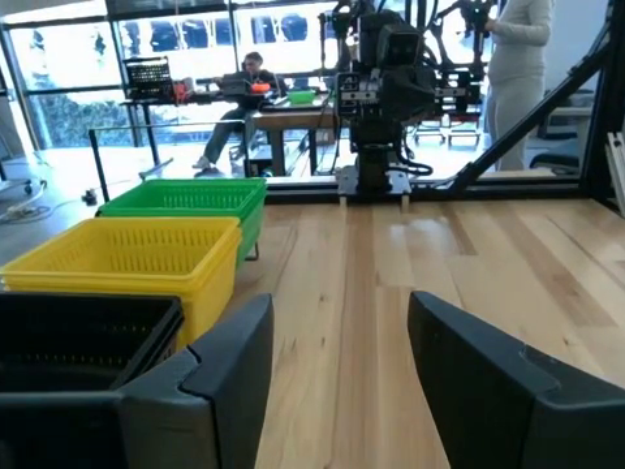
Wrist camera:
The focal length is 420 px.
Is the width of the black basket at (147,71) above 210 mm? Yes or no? yes
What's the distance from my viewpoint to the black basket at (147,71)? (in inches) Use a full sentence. The black basket at (147,71) is at a depth of 129.9 in.
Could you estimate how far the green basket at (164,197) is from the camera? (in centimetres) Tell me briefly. The green basket at (164,197) sits 51.3 cm from the camera.
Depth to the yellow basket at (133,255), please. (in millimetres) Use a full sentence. The yellow basket at (133,255) appears at a camera distance of 401 mm.
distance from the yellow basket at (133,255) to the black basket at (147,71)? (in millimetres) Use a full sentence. The black basket at (147,71) lies at a distance from the yellow basket at (133,255) of about 3357 mm.
